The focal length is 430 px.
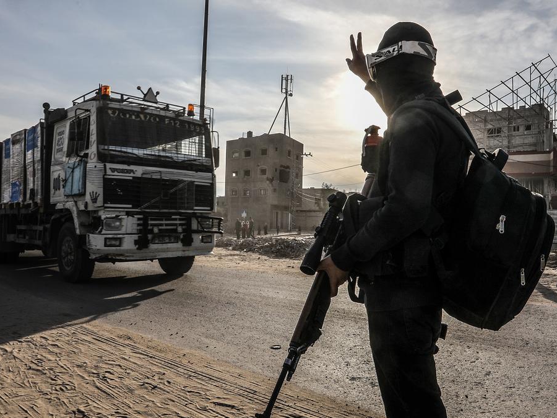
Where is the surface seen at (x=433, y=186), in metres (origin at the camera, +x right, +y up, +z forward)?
(0.60, 0.09, 1.66)

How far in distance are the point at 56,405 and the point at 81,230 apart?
204 inches

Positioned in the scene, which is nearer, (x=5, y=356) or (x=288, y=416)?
(x=288, y=416)

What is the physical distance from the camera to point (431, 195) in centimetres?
159

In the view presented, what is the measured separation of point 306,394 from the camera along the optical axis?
10.0 ft

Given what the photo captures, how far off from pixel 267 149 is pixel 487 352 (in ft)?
151

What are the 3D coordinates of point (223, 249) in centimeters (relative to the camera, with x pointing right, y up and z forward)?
(-230, -169, 1790)

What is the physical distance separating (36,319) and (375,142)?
4740mm

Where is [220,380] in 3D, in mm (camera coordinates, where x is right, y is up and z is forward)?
(-438, -1294, 3221)

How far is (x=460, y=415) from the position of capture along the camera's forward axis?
2.79 metres

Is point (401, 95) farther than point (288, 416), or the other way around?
point (288, 416)

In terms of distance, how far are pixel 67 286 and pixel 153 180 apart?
8.02 feet

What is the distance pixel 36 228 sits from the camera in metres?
9.17

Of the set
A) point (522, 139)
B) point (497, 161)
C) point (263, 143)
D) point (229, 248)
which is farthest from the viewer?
point (263, 143)

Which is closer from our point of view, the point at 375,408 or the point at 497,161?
the point at 497,161

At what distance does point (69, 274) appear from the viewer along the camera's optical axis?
7.96m

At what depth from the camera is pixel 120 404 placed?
9.12 feet

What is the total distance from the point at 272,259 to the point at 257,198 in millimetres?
35145

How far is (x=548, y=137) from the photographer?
37072 millimetres

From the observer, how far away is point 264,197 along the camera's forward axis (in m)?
48.0

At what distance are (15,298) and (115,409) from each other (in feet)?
15.5

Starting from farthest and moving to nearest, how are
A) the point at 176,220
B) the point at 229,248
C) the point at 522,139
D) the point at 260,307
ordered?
1. the point at 522,139
2. the point at 229,248
3. the point at 176,220
4. the point at 260,307

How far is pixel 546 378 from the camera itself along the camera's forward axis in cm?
340
